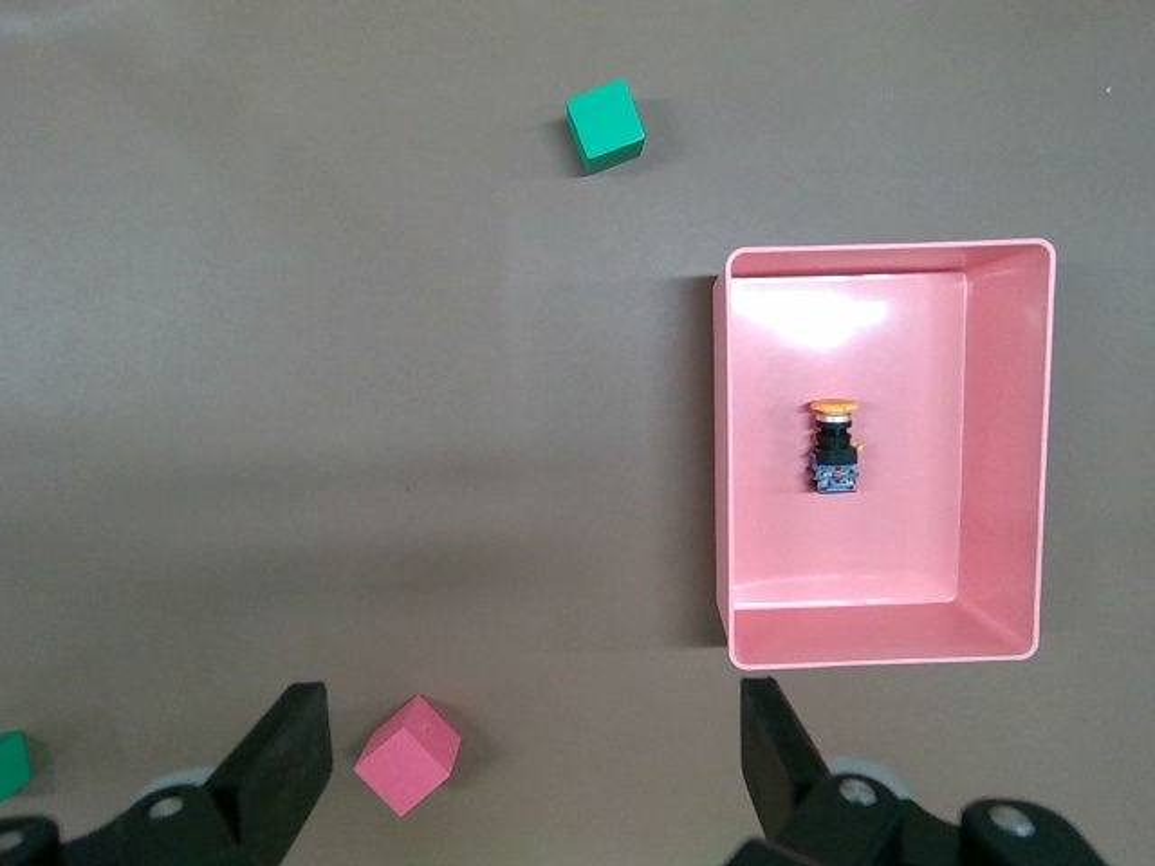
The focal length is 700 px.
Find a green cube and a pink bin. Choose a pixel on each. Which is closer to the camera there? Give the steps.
Green cube: pixel (607, 130), depth ≈ 54.8 cm
Pink bin: pixel (915, 567), depth ≈ 63.4 cm
Compare the depths: 54.8 < 63.4
Closer: green cube
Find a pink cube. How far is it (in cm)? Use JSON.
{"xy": [406, 758], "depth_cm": 59.6}
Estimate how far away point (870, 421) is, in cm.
61.9
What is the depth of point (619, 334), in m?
0.613
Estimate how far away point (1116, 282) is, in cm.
60.3
